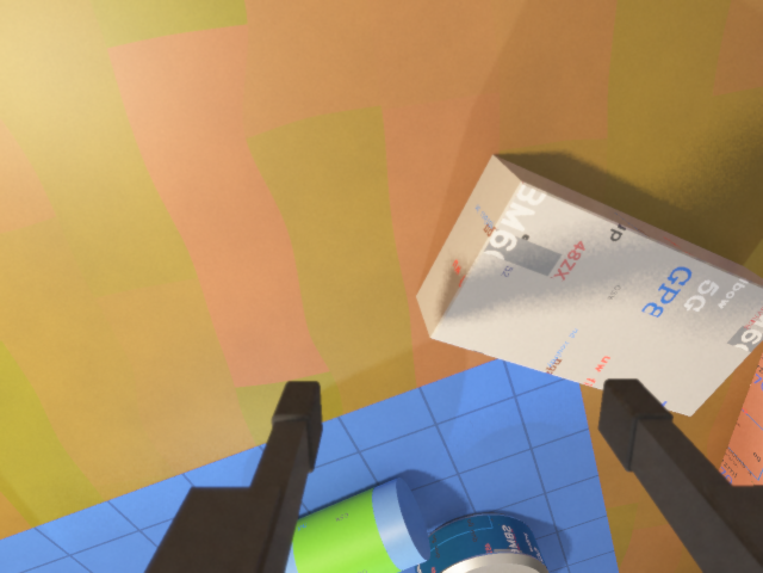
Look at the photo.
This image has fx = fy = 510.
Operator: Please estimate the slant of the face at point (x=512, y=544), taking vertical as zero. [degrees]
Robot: 0
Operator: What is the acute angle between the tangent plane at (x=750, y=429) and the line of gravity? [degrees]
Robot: 0
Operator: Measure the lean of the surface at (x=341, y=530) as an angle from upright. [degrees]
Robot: 16
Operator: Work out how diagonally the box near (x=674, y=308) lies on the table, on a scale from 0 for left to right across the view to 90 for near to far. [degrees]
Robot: 24
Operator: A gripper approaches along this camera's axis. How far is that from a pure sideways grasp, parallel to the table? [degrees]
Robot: 59
